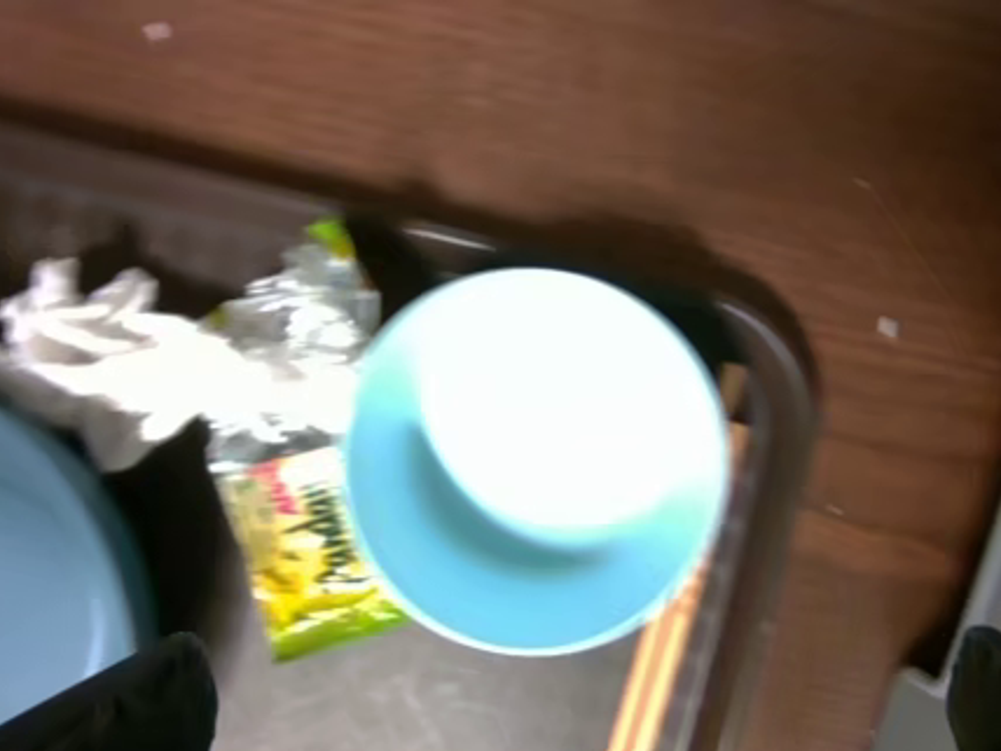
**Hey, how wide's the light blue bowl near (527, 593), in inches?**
4.7

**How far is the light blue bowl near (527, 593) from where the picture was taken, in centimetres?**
26.1

